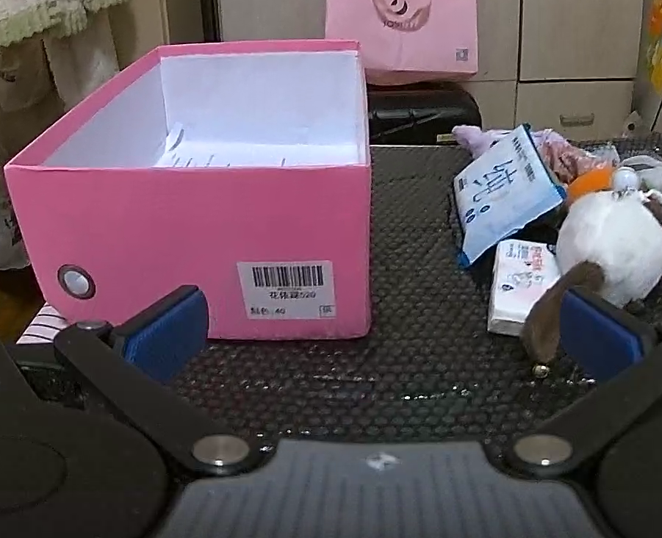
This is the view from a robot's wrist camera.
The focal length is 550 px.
* **the table seen at 408,370–pixel 381,102 distance (centimetres):** 86
* **pixel 200,156 z-depth (centimetres):** 53
* **pixel 557,488 → pixel 200,156 length (centimetres):** 52
